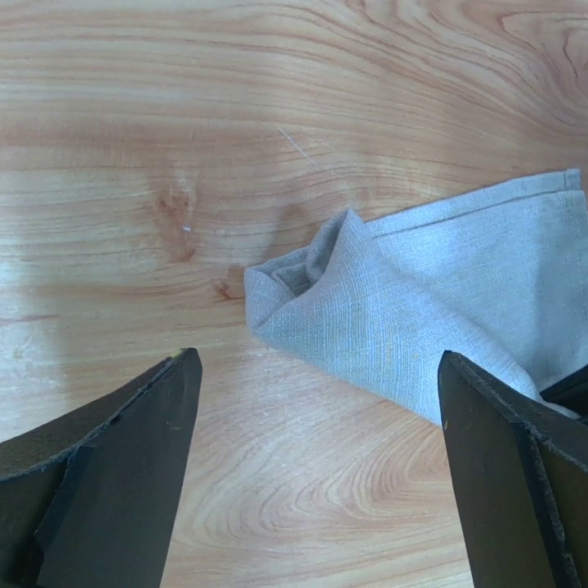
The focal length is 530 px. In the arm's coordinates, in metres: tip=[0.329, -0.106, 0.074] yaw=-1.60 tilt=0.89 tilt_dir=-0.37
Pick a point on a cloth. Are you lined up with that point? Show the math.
Cloth: at (457, 276)
Spot straight below the gripper: (264, 342)
Error right in the image: about 0.094 m
Error up in the image: about 0.026 m
Image right, in the arm's axes = (cos(yaw), sin(yaw)) = (cos(-1.60), sin(-1.60)) = (-0.029, -1.000)
Image up, in the arm's axes = (-sin(yaw), cos(yaw)) = (1.000, -0.029)
Move = error right * image right + error up * image up = 0.094 * (-0.029, -1.000) + 0.026 * (1.000, -0.029) = (0.023, -0.095) m
Target = tip + move = (0.329, -0.106) + (0.023, -0.095) = (0.352, -0.201) m
Length of the move = sqrt(0.023^2 + (-0.095)^2) = 0.098 m
Lined up (within 0.02 m)? 0.098 >= 0.02, so no
